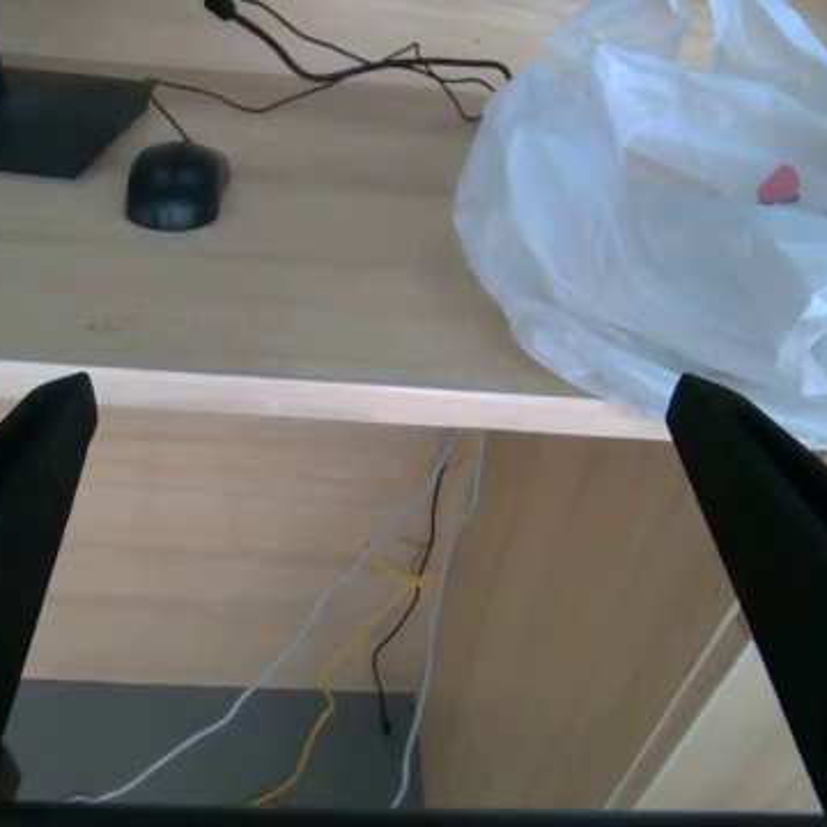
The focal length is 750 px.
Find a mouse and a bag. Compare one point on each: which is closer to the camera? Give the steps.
Mouse: pixel (182, 171), depth ≈ 39.5 cm
Bag: pixel (729, 226), depth ≈ 25.0 cm
Depths: 25.0 < 39.5
Closer to the camera: bag
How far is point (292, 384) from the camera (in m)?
0.273
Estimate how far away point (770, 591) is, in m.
0.099
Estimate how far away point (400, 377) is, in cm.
28.2
